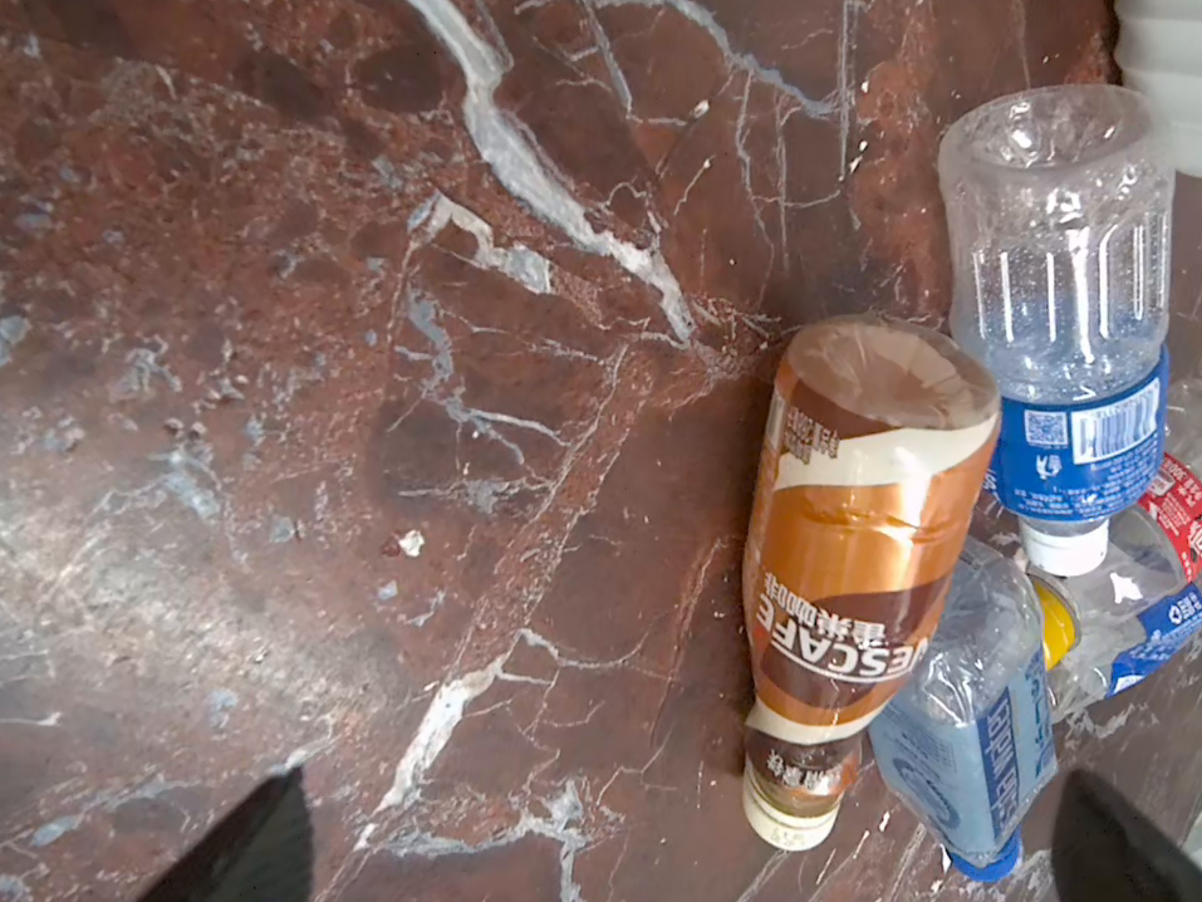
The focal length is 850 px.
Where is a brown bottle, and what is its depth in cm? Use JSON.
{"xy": [888, 410], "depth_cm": 20.4}
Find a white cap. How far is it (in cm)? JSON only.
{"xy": [1064, 550], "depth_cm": 30.9}
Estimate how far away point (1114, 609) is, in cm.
32.8
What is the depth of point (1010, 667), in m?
0.272
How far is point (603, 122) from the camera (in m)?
0.196
